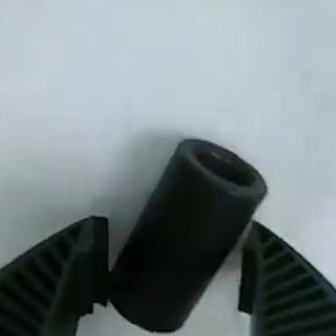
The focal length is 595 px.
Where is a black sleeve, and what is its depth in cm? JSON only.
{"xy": [186, 236], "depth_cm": 11.3}
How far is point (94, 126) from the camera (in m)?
0.114
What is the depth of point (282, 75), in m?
0.109
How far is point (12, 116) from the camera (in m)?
0.114
